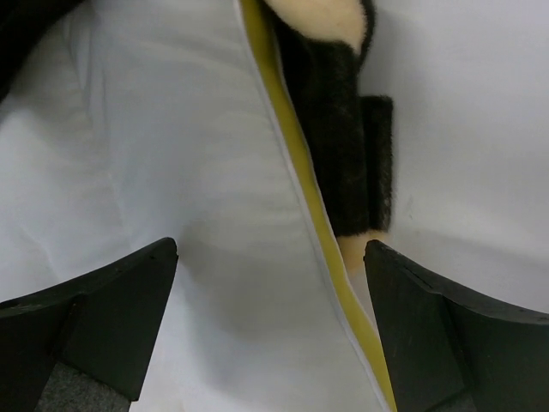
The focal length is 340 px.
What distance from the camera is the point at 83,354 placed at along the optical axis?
80 millimetres

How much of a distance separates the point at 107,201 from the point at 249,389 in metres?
0.12

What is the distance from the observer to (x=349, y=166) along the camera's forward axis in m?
0.19

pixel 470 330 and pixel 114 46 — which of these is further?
pixel 114 46

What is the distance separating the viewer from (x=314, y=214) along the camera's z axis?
15.5 cm

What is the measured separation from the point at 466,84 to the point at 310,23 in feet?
0.32

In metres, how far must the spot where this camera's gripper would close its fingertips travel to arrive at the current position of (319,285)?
0.03

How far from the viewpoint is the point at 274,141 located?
0.507 ft

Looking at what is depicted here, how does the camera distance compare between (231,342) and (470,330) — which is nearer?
(470,330)

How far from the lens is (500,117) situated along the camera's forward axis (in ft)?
0.61

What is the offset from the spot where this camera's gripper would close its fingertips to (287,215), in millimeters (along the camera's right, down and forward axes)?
(8, -14, 3)

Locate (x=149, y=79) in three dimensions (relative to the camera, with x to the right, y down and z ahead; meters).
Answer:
(-0.062, -0.058, 0.156)

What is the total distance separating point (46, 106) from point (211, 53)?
0.324 ft

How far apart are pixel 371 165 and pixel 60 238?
7.25 inches

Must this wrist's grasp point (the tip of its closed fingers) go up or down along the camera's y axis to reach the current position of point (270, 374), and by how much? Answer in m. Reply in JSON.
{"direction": "down", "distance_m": 0.059}

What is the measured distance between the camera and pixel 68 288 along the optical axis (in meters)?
0.09

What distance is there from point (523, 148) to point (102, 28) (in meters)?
0.23

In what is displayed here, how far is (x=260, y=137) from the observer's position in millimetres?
155

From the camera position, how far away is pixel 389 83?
0.20 meters

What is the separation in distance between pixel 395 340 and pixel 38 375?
0.313ft

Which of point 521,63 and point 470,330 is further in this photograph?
point 521,63

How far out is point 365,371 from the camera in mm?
148

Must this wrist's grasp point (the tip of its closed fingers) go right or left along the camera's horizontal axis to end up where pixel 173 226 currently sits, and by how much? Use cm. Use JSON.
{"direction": "left", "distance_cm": 4.6}

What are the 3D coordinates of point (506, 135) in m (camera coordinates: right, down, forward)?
(0.125, -0.038, 0.186)

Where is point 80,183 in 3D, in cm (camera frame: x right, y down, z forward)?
(-11.0, -1.1, 18.2)
